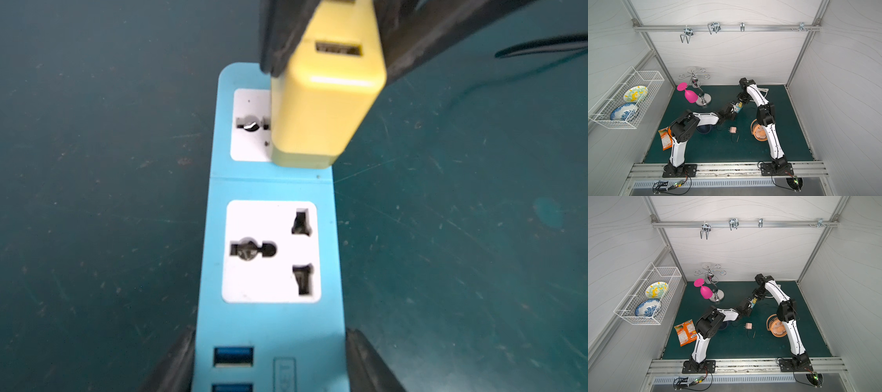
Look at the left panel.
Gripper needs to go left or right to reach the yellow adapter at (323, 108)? Right
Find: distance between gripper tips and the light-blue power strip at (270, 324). 1.8 centimeters
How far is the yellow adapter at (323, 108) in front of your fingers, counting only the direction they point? 1.3 centimeters
